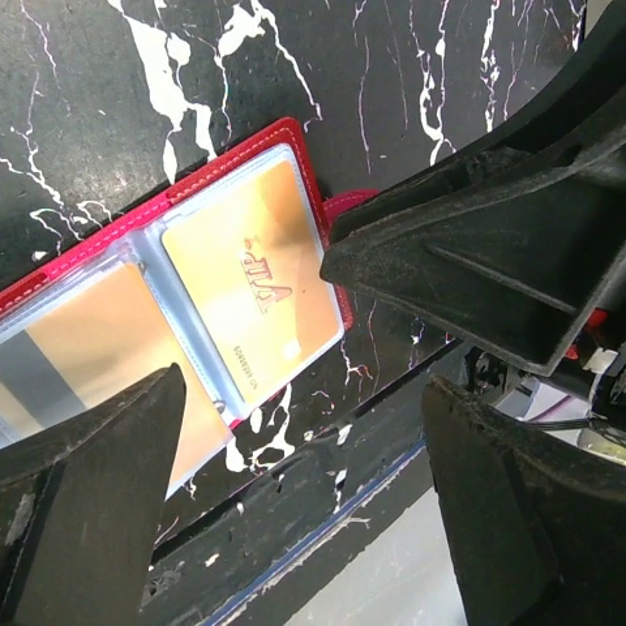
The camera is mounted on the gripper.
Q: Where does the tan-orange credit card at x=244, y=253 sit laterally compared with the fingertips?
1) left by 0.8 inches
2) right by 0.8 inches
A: 1
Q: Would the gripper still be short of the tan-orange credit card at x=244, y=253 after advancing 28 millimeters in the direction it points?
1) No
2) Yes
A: 2
